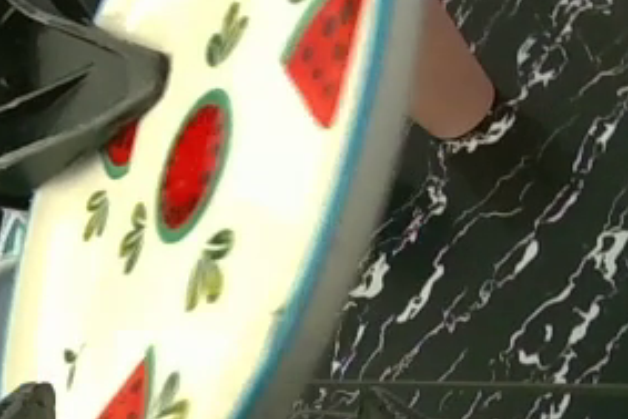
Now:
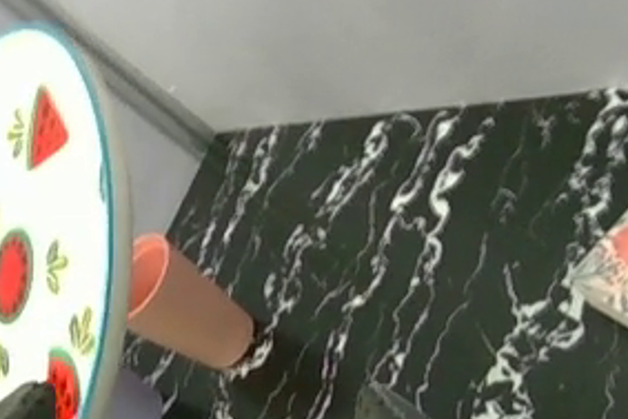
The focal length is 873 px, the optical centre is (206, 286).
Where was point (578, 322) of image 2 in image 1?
out of view
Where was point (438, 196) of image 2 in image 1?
out of view
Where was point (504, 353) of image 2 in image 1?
out of view
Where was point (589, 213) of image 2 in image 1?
out of view
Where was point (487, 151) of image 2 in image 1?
out of view
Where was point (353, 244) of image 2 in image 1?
out of view
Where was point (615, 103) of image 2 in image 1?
out of view
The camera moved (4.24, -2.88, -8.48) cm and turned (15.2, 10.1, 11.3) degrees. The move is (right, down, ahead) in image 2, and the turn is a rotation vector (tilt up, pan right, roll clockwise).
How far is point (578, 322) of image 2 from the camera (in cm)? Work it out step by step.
Same point in image 1: out of view, so can't triangulate
Depth ≈ 58.0 cm
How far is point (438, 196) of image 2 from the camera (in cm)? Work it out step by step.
Same point in image 1: out of view, so can't triangulate
Depth ≈ 73.0 cm
